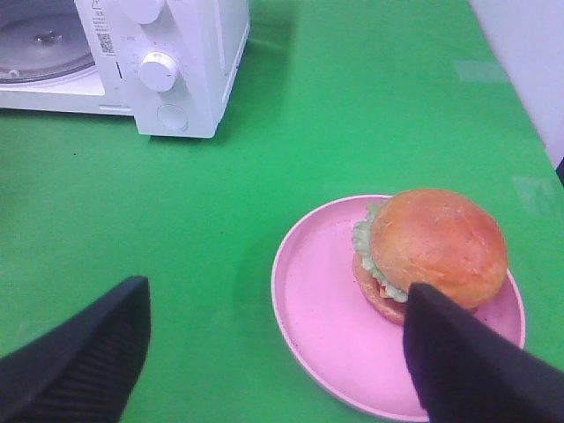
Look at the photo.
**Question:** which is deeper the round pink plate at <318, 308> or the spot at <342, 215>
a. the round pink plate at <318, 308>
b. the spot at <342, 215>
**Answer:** b. the spot at <342, 215>

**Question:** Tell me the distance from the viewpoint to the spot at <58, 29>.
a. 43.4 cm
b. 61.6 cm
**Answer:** b. 61.6 cm

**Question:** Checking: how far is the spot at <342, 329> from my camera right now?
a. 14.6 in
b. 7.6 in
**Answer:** a. 14.6 in

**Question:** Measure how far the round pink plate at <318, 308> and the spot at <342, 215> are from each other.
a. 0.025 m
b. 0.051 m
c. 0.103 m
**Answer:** c. 0.103 m

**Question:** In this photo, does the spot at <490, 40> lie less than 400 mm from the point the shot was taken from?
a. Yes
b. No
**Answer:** b. No

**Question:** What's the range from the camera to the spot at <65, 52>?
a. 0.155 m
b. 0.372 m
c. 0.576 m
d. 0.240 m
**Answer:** c. 0.576 m

